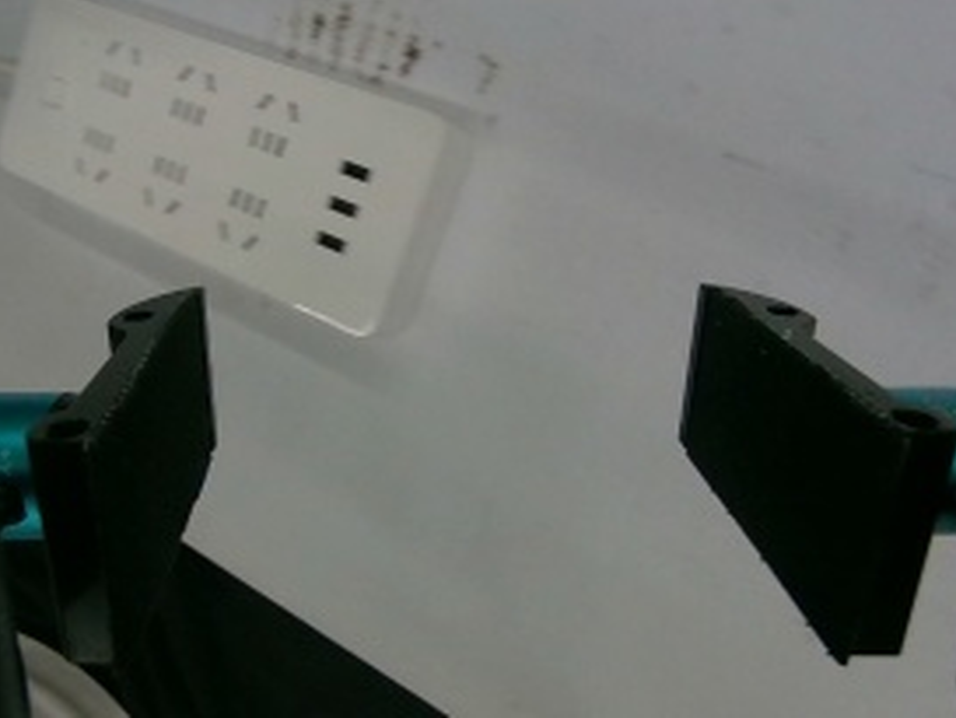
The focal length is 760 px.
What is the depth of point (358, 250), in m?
0.279
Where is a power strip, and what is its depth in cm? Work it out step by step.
Location: (260, 166)
Edges: (189, 257), (258, 59)
Size in pixels = sqrt((258 - 189)^2 + (257 - 59)^2) = 210 px
True size: about 8.4 cm
Distance from the camera = focal length * true size / size in pixels = 760 * 8.4 / 210 = 30.4 cm
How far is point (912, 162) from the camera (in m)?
0.231
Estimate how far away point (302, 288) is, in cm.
29.0
